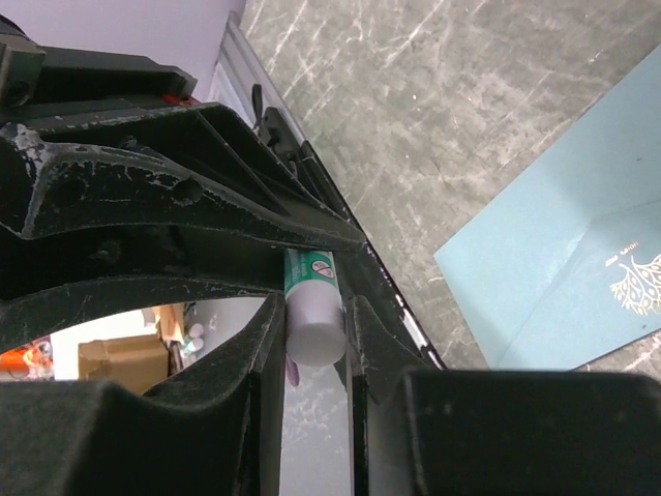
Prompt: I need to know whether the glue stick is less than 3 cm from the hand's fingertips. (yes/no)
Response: yes

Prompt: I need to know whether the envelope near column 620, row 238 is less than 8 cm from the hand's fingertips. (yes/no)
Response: no

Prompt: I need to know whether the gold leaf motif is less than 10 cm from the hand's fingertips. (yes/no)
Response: no

